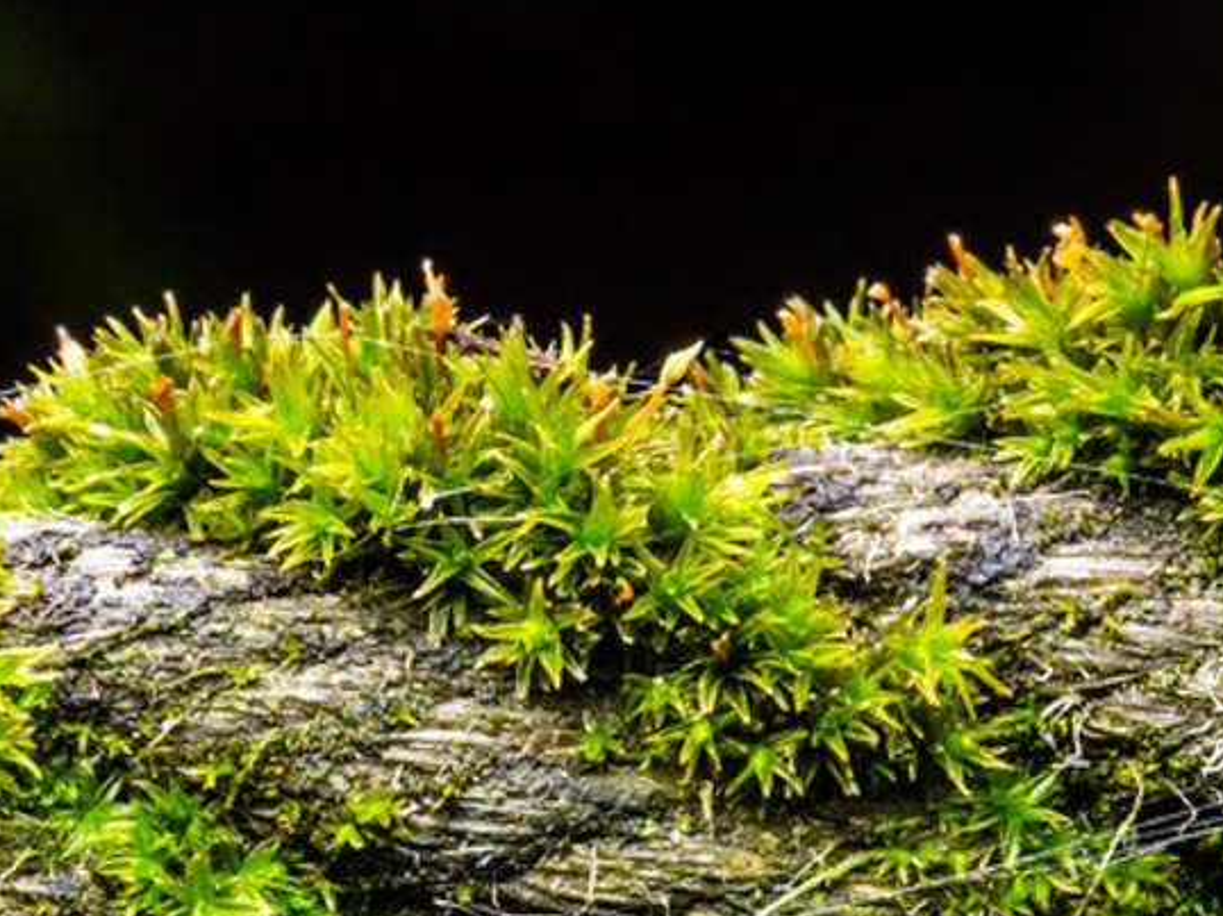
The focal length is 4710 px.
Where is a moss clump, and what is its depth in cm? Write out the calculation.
Pixel: (510, 521)
Edge pixels: (67, 344), (974, 710)
Size in the image = sqrt((974 - 67)^2 + (710 - 344)^2) = 978 px
Real size ≈ 4.2 cm
Depth = focal length * real size / size in the image = 4710 * 4.2 / 978 = 20.2 cm
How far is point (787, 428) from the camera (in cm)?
21.4
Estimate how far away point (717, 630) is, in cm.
20.1
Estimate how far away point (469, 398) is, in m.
0.202
